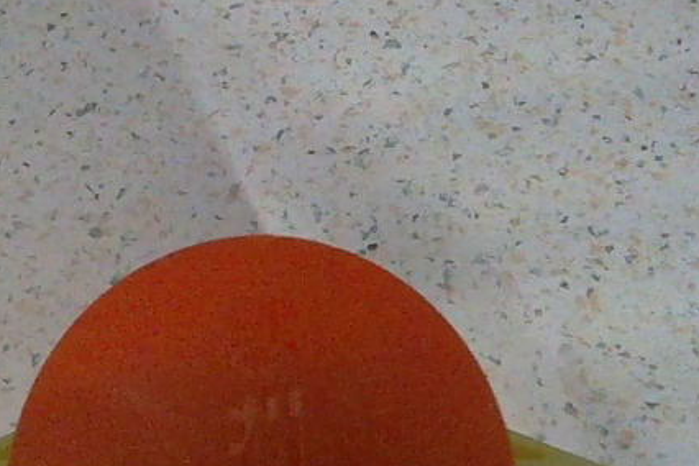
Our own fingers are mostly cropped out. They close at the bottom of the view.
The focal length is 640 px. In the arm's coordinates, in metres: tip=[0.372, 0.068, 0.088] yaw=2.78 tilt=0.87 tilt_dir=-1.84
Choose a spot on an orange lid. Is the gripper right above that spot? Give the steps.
Orange lid: at (260, 432)
Going straight down, the gripper lands at: (269, 465)
Error right in the image ≈ 0.003 m
Error up in the image ≈ 0.001 m
Image right, in the arm's axes = (cos(yaw), sin(yaw)) = (cos(2.78), sin(2.78)) = (-0.935, 0.354)
Image up, in the arm's axes = (-sin(yaw), cos(yaw)) = (-0.354, -0.935)
Move = error right * image right + error up * image up = 0.003 * (-0.935, 0.354) + 0.001 * (-0.354, -0.935) = (-0.003, 0.000) m
New position = tip + move = (0.372, 0.068) + (-0.003, 0.000) = (0.369, 0.068) m
Length of the move = sqrt((-0.003)^2 + 0.000^2) = 0.003 m
Lined up (within 0.02 m)? 0.003 < 0.02, so yes
